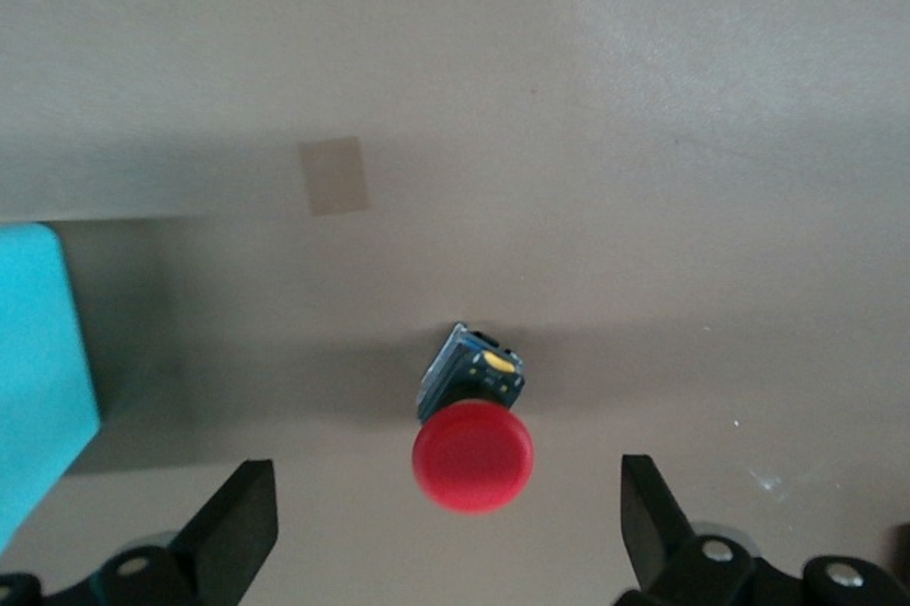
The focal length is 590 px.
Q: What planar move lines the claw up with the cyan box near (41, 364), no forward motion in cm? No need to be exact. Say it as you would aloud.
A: left: fifteen centimetres and up: two centimetres
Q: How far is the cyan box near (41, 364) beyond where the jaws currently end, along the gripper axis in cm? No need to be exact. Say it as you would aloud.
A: five centimetres
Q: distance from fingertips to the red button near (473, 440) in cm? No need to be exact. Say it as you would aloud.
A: two centimetres
